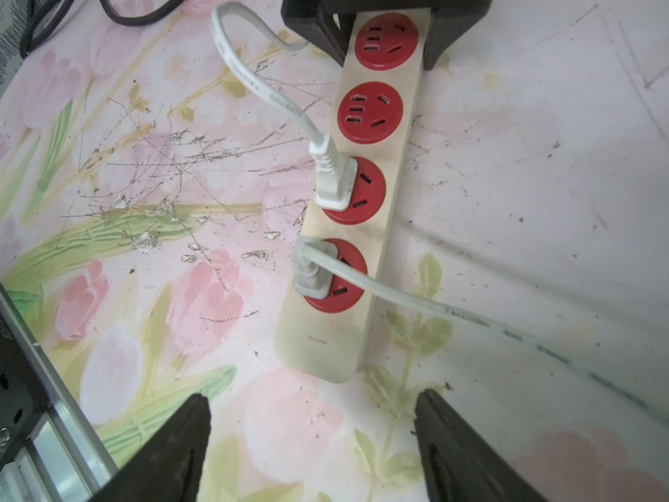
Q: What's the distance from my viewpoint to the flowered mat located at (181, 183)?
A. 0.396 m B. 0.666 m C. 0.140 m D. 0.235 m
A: D
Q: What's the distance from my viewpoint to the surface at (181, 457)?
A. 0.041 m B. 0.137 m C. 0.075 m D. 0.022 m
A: C
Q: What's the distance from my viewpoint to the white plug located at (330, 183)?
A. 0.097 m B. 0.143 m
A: B
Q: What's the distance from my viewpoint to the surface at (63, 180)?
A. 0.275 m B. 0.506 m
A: A
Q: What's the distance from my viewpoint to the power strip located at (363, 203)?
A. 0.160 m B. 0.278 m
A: A
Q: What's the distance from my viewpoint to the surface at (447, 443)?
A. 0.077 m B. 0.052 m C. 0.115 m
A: A
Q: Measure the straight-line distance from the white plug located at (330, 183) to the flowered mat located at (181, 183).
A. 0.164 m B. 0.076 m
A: A
